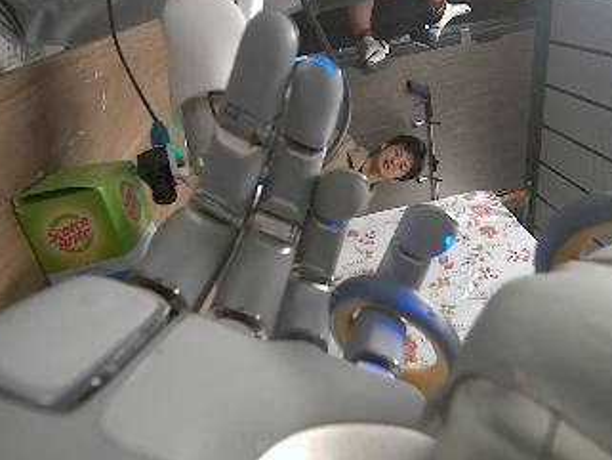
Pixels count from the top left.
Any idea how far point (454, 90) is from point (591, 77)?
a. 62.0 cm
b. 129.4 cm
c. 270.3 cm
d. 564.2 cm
a.
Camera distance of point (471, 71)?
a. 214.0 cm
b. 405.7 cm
a.
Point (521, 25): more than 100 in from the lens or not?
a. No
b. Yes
a.
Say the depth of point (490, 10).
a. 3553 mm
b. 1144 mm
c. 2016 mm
c.
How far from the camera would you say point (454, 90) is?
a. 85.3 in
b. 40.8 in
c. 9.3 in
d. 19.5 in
a.
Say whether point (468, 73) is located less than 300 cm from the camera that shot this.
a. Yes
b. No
a.
